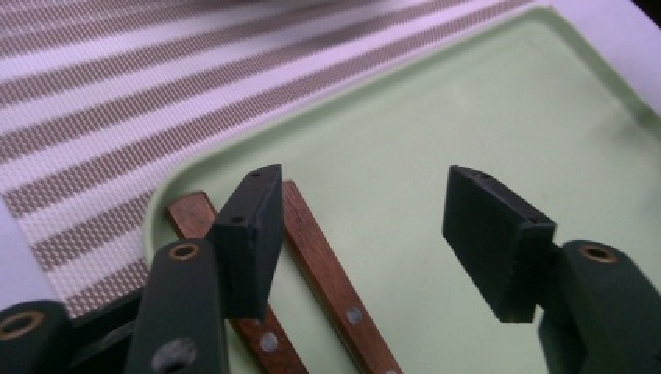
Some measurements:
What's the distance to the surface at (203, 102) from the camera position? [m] 0.162
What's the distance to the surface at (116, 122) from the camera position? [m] 0.144
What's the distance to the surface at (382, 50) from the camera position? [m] 0.222
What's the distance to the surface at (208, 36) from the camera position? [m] 0.179
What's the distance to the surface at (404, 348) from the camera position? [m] 0.145
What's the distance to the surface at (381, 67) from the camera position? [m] 0.215
